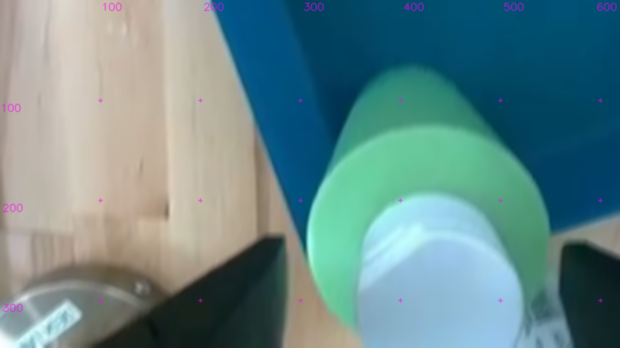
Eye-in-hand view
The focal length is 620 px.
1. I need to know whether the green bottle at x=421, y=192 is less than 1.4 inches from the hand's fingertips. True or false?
True.
